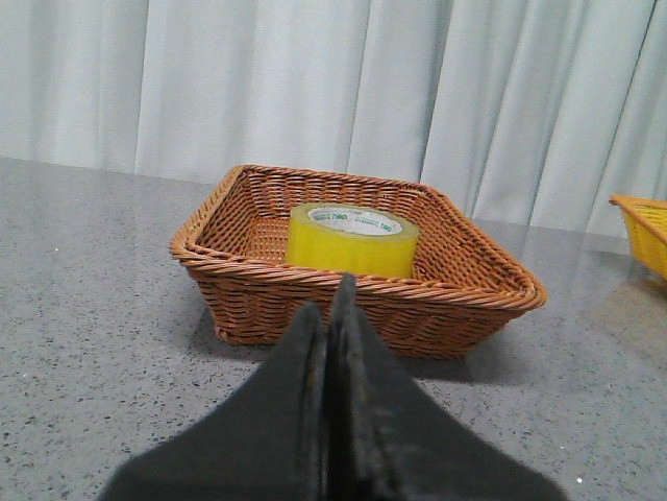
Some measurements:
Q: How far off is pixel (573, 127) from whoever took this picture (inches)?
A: 30.9 in
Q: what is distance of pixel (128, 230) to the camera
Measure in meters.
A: 0.538 m
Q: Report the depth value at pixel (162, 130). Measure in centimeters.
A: 76.4 cm
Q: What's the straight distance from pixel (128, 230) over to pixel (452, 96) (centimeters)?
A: 48.6 cm
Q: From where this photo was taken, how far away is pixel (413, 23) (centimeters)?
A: 73.1 cm
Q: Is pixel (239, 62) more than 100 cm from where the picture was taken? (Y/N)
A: N
